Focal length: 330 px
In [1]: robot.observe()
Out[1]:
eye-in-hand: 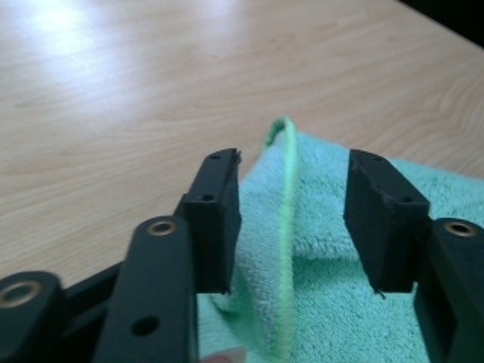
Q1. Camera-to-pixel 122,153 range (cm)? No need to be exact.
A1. roughly 22 cm

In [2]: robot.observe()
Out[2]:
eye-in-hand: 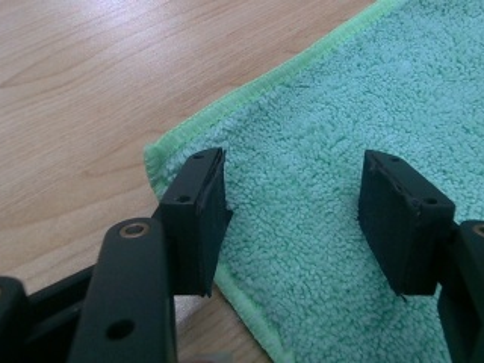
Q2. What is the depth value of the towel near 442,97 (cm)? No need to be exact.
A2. roughly 12 cm

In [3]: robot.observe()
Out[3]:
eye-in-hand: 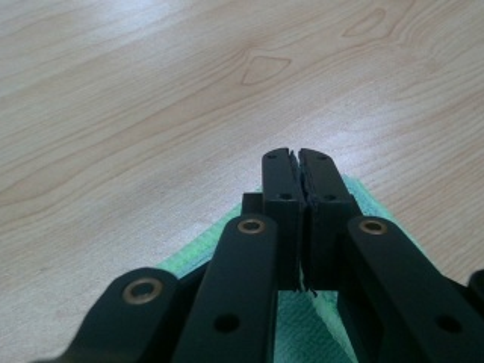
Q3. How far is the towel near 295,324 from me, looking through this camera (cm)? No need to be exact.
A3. roughly 10 cm

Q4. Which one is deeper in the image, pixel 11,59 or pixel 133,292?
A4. pixel 11,59

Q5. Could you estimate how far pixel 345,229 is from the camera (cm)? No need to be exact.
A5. roughly 8 cm

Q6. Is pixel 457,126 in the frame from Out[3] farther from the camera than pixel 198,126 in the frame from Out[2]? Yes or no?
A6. yes

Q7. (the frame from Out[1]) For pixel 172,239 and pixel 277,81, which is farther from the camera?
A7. pixel 277,81

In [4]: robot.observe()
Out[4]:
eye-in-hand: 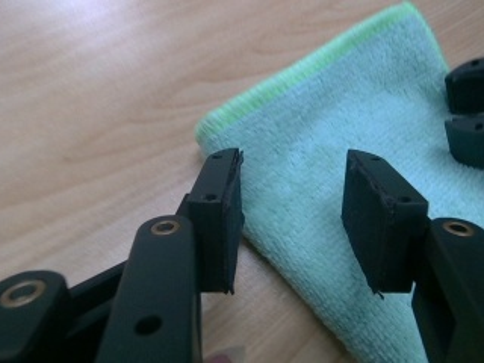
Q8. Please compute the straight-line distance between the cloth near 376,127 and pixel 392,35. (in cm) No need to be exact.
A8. roughly 4 cm

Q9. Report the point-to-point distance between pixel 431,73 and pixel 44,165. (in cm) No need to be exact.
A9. roughly 16 cm

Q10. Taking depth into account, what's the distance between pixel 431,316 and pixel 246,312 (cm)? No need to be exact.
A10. roughly 6 cm

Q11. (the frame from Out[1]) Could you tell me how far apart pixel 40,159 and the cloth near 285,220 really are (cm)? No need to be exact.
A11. roughly 15 cm

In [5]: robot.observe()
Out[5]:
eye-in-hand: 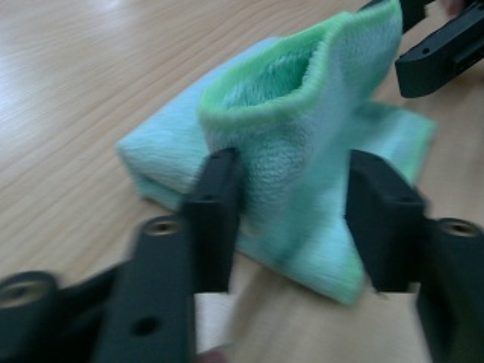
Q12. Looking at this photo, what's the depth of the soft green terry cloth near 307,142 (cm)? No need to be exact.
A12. roughly 11 cm

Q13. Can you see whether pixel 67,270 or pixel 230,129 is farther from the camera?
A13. pixel 67,270

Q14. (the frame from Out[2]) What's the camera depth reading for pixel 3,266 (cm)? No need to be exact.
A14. roughly 11 cm

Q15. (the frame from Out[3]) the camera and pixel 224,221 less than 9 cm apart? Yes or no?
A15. no

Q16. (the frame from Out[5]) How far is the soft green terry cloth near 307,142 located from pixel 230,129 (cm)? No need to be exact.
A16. roughly 3 cm

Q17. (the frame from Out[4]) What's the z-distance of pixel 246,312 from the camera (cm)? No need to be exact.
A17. roughly 11 cm

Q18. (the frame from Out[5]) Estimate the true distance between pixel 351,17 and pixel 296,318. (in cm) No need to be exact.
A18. roughly 12 cm

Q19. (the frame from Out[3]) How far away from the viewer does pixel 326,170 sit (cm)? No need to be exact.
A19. roughly 10 cm

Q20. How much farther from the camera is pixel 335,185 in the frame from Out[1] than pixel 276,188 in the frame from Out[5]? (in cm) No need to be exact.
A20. 9 cm

